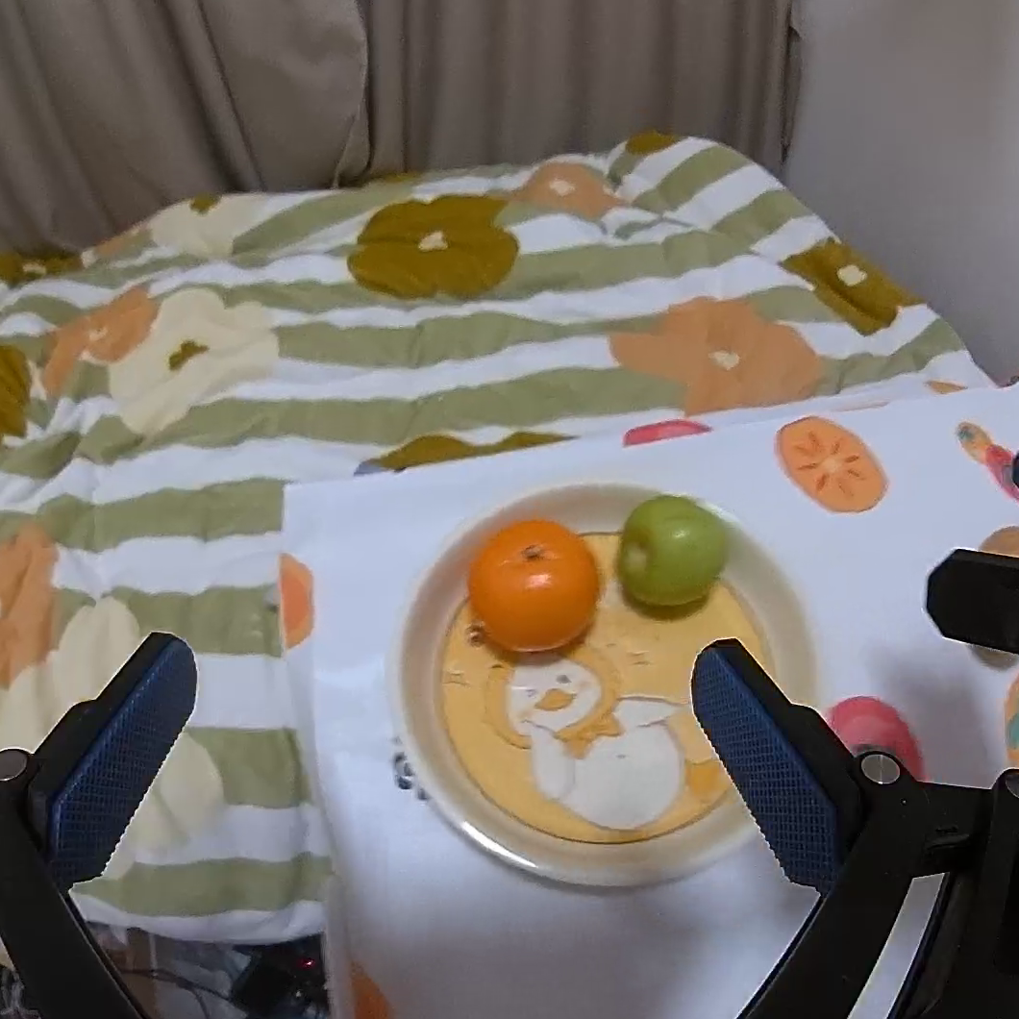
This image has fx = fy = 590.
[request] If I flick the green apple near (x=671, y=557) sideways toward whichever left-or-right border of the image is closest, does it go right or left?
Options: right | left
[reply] right
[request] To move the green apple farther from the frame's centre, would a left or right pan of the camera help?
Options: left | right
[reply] left
